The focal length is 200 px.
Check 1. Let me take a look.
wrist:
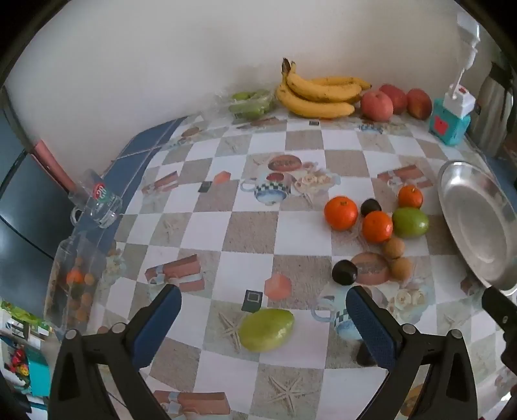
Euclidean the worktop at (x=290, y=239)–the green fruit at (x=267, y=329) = 4 inches
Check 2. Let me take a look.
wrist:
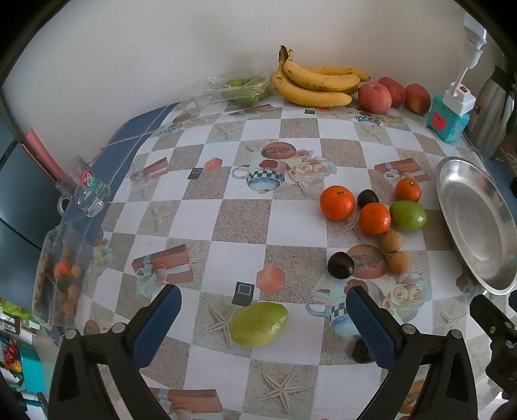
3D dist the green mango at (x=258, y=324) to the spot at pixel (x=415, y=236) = 8 inches
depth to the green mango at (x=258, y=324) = 6 inches
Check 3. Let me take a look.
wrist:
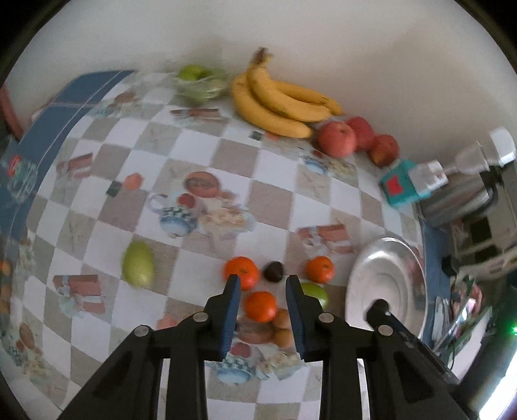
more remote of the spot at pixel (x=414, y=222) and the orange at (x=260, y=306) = the spot at pixel (x=414, y=222)
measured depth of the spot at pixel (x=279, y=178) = 12 inches
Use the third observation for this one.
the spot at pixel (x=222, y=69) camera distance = 13 inches
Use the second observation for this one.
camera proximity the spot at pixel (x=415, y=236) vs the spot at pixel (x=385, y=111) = the spot at pixel (x=415, y=236)
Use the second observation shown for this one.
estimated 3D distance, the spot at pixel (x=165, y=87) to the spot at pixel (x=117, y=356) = 26 inches
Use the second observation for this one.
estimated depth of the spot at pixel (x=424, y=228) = 8 inches
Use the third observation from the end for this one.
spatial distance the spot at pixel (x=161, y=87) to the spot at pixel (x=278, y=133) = 18 inches
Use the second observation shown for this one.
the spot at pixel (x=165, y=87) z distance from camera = 18 inches
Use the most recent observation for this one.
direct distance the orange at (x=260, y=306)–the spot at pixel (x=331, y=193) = 9 inches
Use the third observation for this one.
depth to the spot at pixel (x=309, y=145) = 14 inches
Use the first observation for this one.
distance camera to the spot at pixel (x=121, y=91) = 17 inches
